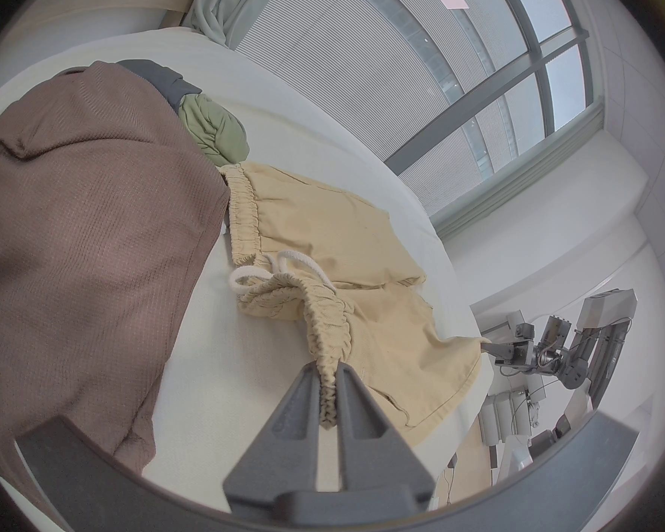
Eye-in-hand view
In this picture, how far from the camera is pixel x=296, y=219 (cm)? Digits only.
22
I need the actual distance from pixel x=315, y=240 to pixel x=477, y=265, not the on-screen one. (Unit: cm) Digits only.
211
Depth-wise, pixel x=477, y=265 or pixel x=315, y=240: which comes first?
pixel x=315, y=240
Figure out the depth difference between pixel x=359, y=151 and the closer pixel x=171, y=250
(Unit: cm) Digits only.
71
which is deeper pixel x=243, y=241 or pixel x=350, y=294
pixel x=350, y=294
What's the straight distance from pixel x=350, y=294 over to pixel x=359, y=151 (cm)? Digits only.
82
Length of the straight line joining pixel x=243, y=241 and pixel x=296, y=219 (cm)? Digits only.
7
